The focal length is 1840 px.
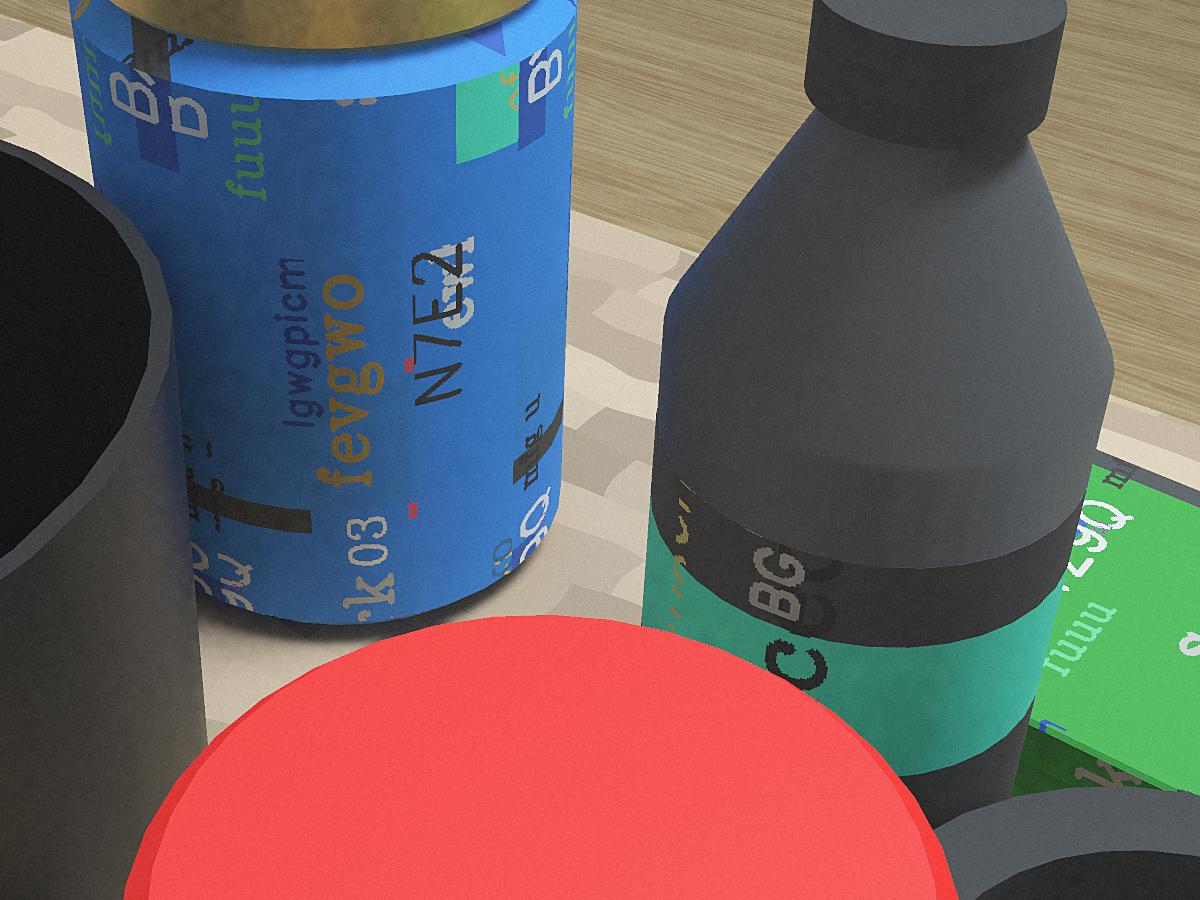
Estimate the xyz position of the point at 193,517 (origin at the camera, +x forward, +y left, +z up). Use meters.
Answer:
(0.348, 0.077, -0.013)

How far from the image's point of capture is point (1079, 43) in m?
2.791

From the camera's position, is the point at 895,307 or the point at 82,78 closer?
the point at 895,307

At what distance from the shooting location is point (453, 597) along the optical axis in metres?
0.359

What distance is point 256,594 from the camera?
0.352 m

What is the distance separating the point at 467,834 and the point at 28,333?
234mm

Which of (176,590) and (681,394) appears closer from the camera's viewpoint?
(681,394)

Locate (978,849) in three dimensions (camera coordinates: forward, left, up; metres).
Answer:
(0.258, -0.053, -0.056)

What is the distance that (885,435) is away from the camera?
0.225m

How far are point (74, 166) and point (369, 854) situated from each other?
0.419 metres

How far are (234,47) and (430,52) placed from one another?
3.1 centimetres

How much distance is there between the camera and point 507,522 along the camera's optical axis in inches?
14.13

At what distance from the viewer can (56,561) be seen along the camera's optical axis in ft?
0.769

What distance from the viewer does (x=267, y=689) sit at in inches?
13.64

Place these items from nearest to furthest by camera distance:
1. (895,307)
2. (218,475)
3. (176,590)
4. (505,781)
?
1. (505,781)
2. (895,307)
3. (176,590)
4. (218,475)

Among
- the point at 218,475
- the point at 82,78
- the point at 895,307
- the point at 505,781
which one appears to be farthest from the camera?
the point at 218,475

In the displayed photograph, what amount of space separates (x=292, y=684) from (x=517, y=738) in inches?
0.69

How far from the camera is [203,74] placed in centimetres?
29.1

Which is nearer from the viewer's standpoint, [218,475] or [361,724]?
[361,724]

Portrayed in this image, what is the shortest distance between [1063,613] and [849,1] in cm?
15.8

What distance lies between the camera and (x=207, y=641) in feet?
1.169

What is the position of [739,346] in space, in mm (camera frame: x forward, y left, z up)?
(232, -18, 13)

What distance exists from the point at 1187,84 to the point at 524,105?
2.577m
